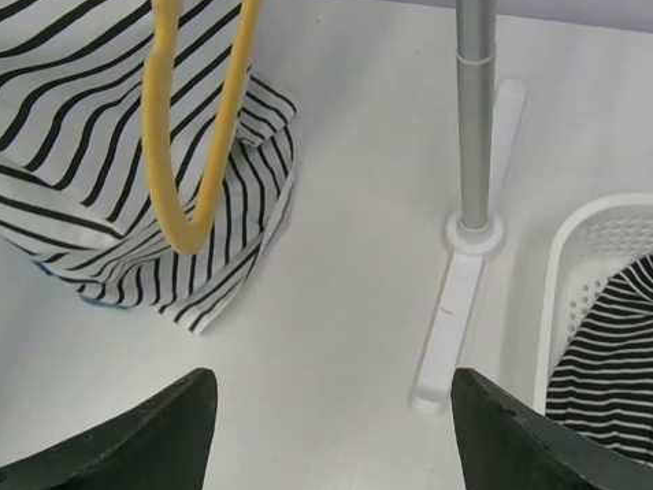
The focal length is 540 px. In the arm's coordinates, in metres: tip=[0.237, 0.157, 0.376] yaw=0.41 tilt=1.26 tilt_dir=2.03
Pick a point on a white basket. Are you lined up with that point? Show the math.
White basket: pixel (615, 230)
Where the gripper would land, going straight down: (396, 474)
Gap right in the image ~ 0.206 m
Gap up in the image ~ 0.201 m
Image right, in the arm's axes = (cos(yaw), sin(yaw)) = (cos(0.41), sin(0.41)) = (0.917, 0.399)
Image up, in the arm's axes = (-sin(yaw), cos(yaw)) = (-0.399, 0.917)
Move = gap right * image right + gap up * image up = 0.206 * (0.917, 0.399) + 0.201 * (-0.399, 0.917) = (0.109, 0.267) m
New position = tip + move = (0.237, 0.157) + (0.109, 0.267) = (0.346, 0.424) m
Length of the move = sqrt(0.109**2 + 0.267**2) = 0.288 m
Lined up (within 0.02 m)? 0.288 >= 0.02, so no
